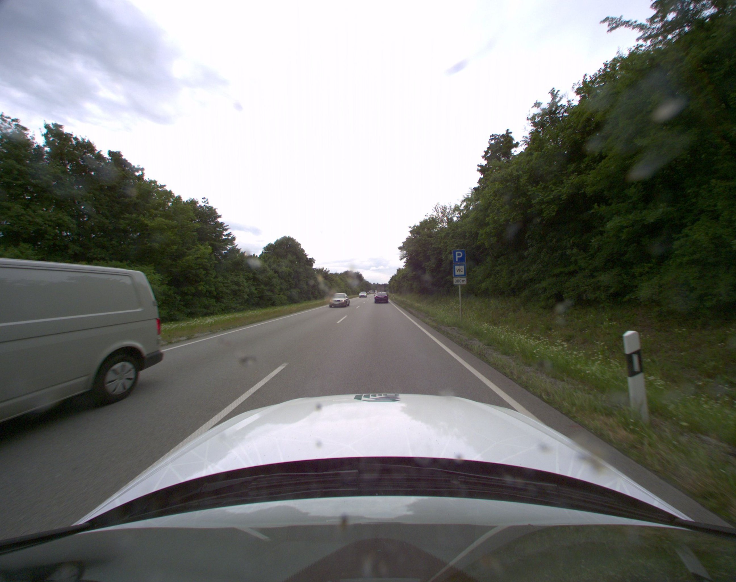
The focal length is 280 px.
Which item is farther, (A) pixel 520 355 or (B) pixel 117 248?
(B) pixel 117 248

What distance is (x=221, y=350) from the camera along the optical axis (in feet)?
24.8

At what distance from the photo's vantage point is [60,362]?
10.5 ft

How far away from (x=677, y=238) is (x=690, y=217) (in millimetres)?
1819

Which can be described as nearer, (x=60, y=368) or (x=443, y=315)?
(x=60, y=368)

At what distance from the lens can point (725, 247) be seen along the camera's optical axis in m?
5.55

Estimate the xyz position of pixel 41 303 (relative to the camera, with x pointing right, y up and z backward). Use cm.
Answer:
(-369, -15, -306)

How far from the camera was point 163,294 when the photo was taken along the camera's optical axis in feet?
16.2

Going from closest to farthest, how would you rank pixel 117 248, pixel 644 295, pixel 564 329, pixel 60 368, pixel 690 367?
pixel 60 368, pixel 690 367, pixel 644 295, pixel 564 329, pixel 117 248

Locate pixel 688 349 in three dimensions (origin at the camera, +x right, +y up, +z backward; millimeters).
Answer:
(6207, -1162, -5426)

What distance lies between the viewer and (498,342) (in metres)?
8.18

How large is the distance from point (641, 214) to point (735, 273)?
211 cm

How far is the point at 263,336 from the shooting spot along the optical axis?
985cm

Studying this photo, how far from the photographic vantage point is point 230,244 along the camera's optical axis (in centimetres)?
3319

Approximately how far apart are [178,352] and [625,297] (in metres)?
10.7

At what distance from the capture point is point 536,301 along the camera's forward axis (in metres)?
11.9

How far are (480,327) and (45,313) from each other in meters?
10.2

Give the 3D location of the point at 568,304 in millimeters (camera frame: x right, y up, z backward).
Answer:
(7063, -549, -9981)

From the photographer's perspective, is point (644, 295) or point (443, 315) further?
point (443, 315)

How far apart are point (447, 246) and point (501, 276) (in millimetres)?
10284

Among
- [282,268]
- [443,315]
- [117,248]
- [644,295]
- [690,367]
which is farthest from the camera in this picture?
[282,268]

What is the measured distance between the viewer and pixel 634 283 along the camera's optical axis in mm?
7470

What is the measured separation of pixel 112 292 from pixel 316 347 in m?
4.62
